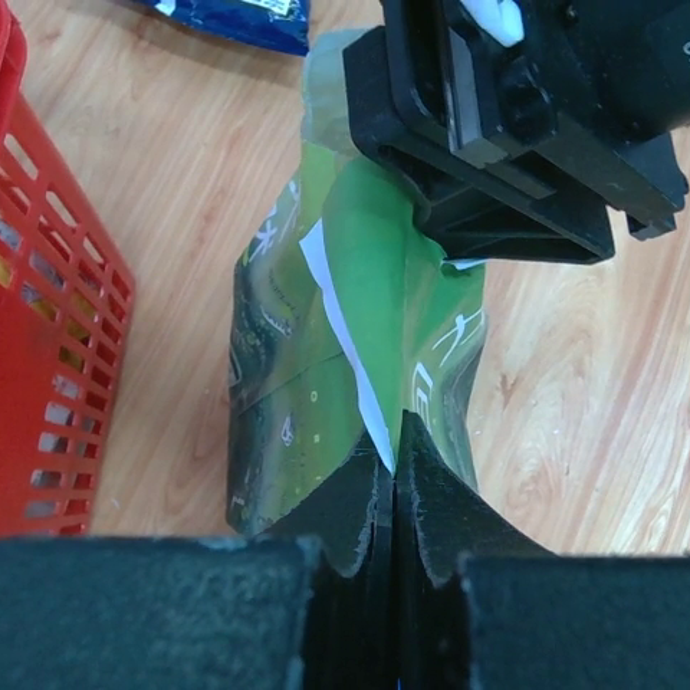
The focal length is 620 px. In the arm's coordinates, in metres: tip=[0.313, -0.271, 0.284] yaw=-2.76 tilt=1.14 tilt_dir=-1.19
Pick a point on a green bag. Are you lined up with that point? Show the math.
Green bag: at (357, 312)
Where the gripper would land if lowered vertically: (394, 423)
Offset right in the picture ≈ -0.008 m
Offset up in the picture ≈ 0.020 m
Picture right, in the arm's axes = (cos(yaw), sin(yaw)) = (cos(-2.76), sin(-2.76)) = (-0.928, -0.372)
Picture up, in the arm's axes = (-sin(yaw), cos(yaw)) = (0.372, -0.928)
Move = offset right · picture right + offset up · picture up = -0.008 · (-0.928, -0.372) + 0.020 · (0.372, -0.928) = (0.015, -0.016) m
New position = tip + move = (0.313, -0.271) + (0.015, -0.016) = (0.328, -0.287) m
Length of the move = √(0.015² + (-0.016)²) = 0.022 m
Lined up (within 0.02 m)? 0.022 ≥ 0.02, so no
